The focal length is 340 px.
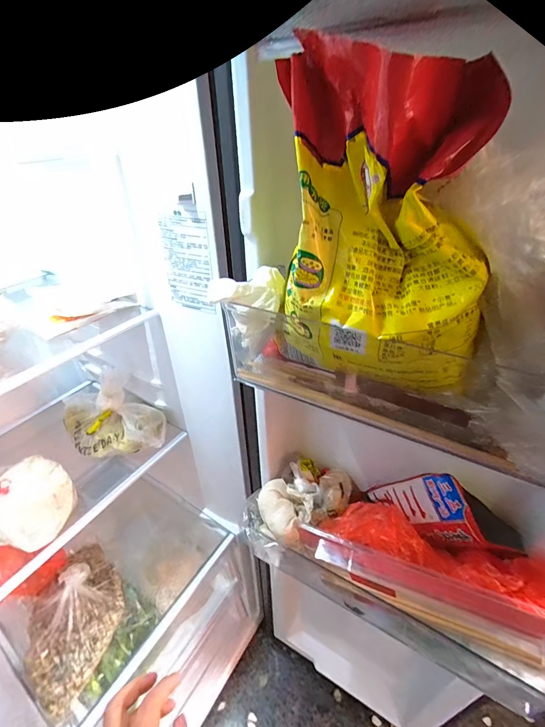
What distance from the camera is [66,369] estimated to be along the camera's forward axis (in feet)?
2.72

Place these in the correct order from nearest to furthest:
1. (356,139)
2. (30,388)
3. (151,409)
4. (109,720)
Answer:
(356,139), (109,720), (151,409), (30,388)

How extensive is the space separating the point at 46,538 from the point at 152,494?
613 millimetres

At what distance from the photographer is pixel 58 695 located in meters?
0.57

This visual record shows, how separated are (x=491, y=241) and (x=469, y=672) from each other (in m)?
0.51

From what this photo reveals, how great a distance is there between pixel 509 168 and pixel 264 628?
1.33 metres

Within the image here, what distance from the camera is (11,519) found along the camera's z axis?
19.47 inches

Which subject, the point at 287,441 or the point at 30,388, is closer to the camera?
the point at 287,441

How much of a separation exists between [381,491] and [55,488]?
1.689 feet

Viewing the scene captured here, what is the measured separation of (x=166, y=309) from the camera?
53.6 centimetres

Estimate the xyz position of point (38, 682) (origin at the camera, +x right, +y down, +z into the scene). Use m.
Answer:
(-0.397, 0.542, 0.578)

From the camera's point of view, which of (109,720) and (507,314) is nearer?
(507,314)

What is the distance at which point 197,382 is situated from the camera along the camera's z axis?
608 millimetres

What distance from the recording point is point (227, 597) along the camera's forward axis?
108.9 cm

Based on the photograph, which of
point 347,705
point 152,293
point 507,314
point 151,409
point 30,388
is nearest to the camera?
point 507,314

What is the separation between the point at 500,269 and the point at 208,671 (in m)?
1.28

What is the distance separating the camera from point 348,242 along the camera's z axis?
9.37 inches

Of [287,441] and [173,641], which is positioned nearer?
[287,441]

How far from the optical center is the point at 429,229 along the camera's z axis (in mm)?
213

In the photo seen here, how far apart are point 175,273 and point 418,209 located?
36.2cm

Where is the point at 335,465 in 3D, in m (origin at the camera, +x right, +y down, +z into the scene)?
(0.100, 0.164, 0.544)

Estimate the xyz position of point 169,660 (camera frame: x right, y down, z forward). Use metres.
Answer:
(-0.292, 0.840, 0.961)

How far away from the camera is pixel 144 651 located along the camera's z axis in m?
0.69
